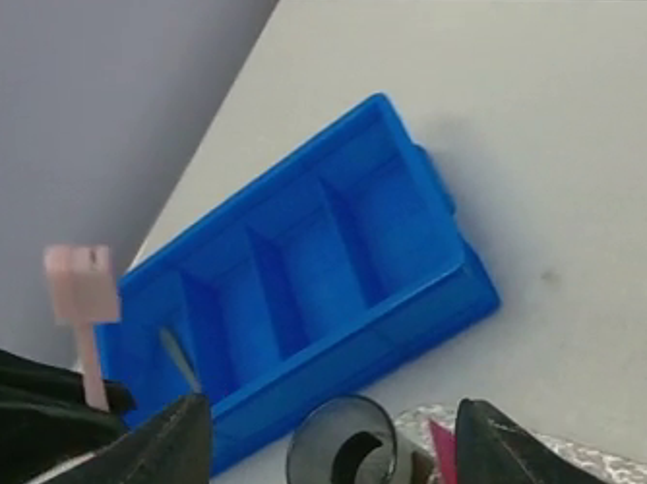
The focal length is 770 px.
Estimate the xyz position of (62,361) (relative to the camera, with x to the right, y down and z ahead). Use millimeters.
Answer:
(-315, 145, 921)

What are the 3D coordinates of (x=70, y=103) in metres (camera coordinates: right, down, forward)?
(-0.278, -0.151, 0.865)

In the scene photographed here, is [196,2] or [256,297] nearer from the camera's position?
[256,297]

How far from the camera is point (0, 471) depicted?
0.30 meters

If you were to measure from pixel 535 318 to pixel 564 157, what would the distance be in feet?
0.46

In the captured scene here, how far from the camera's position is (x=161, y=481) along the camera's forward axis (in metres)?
0.10

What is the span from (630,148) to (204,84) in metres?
0.57

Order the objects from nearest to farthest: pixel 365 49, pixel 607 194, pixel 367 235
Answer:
pixel 607 194 → pixel 367 235 → pixel 365 49

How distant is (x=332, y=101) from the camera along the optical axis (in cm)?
81.4

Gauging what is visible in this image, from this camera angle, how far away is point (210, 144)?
0.90 metres

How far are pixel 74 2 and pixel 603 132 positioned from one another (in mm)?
569

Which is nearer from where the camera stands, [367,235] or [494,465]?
[494,465]

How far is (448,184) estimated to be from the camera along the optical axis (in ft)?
2.21

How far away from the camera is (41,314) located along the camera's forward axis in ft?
2.92

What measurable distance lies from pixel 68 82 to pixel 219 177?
193 millimetres

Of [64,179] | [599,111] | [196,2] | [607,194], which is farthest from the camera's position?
[196,2]

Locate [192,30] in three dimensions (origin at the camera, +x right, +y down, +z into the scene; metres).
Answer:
(-0.158, -0.256, 0.957)

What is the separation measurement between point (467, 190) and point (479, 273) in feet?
0.38

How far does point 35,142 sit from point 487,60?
19.04 inches

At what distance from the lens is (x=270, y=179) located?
69.1cm

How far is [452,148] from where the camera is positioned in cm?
69.1

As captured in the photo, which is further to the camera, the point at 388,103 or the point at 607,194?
the point at 388,103

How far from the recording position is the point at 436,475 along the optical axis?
49.7cm
